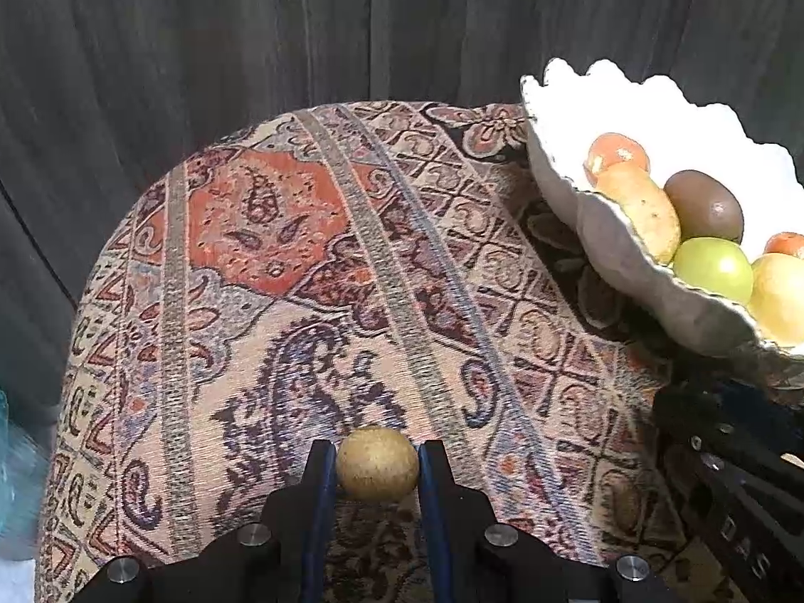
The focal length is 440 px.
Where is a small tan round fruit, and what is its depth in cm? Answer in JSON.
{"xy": [375, 463], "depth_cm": 10.9}
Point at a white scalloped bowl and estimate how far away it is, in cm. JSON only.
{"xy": [573, 107], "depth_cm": 25.1}
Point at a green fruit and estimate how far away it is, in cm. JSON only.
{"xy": [711, 265], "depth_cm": 16.4}
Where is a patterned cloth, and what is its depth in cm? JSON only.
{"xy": [331, 271], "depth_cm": 20.8}
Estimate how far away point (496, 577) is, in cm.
6.9
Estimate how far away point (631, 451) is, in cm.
16.0
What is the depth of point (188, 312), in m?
0.192
